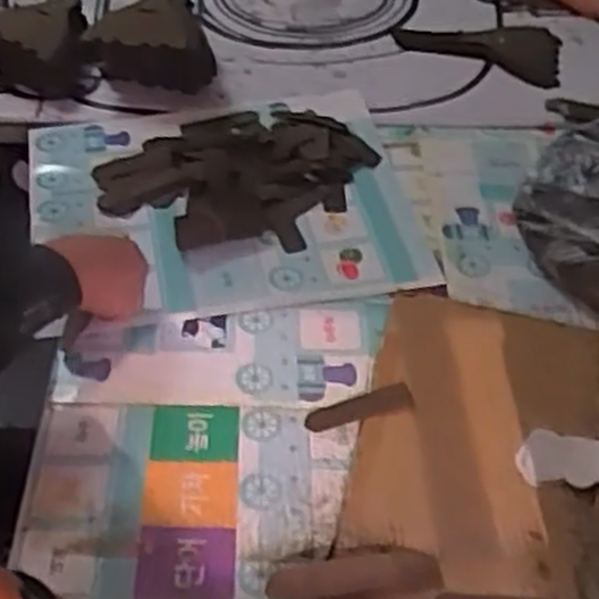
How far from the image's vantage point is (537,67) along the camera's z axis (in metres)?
1.361

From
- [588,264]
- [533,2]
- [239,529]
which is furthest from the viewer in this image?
[533,2]

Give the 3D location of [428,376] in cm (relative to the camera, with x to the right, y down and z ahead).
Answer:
(12.8, 7.6, 90.0)

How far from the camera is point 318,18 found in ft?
4.661

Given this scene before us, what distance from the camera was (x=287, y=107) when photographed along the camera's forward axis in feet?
3.985

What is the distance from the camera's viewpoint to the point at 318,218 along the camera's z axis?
3.535 feet

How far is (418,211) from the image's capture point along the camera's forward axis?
109.3 cm

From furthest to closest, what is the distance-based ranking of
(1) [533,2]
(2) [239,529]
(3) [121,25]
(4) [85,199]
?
(1) [533,2] > (3) [121,25] > (4) [85,199] > (2) [239,529]

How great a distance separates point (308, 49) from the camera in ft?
4.450

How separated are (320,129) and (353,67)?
0.190 meters

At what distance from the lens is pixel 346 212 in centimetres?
108.3

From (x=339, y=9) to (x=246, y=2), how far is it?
15.3 centimetres

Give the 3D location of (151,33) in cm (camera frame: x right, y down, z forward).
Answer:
(-19.7, -35.3, 118.9)

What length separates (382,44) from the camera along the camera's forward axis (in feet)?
4.535

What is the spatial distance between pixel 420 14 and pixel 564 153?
474 millimetres

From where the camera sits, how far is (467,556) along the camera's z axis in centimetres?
76.6

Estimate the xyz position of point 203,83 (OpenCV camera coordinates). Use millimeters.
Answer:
(-133, -299, 1240)

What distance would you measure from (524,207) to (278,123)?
0.345 meters

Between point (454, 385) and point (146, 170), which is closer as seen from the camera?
point (454, 385)

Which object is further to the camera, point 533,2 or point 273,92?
point 533,2

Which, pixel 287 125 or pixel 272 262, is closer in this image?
pixel 272 262

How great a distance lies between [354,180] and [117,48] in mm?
375

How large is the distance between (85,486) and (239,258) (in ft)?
1.079
